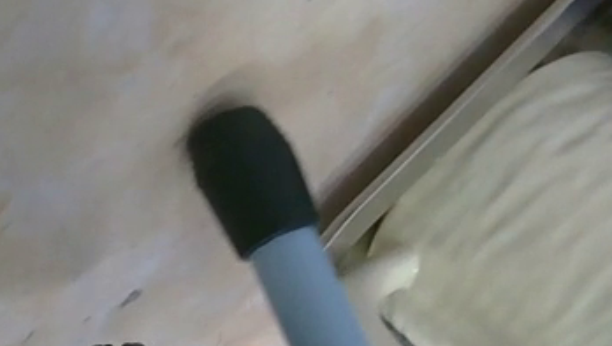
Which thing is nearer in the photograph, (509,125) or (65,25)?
(65,25)

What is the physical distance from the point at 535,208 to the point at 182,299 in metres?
0.091

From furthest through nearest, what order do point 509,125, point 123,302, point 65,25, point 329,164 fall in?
point 509,125, point 329,164, point 123,302, point 65,25

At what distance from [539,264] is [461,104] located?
4.4cm

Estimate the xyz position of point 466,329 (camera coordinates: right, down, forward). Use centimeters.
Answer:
(4.1, 4.2, 21.2)

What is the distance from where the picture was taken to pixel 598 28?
24.2 centimetres

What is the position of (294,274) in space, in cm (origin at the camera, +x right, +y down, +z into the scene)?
(-0.2, 1.8, 13.7)

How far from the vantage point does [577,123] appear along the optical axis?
21.3cm

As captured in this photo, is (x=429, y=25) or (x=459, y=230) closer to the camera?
(x=429, y=25)

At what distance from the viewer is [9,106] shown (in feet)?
0.366

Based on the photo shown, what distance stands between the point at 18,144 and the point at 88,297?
5.2cm

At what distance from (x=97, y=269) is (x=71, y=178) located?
3.0 cm

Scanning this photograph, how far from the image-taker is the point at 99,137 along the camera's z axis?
0.427 feet

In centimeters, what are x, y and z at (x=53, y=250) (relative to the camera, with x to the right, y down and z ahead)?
(-4.8, 1.5, 14.0)

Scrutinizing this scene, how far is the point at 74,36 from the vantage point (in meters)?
0.113

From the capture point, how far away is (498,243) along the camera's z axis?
207mm

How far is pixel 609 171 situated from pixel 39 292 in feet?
0.463

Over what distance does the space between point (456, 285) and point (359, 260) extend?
0.084 ft

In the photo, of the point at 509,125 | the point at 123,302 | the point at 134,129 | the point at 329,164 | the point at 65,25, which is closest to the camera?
the point at 65,25

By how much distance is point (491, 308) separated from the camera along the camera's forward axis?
0.681ft

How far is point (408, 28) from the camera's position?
179mm

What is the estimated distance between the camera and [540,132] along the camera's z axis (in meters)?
0.212
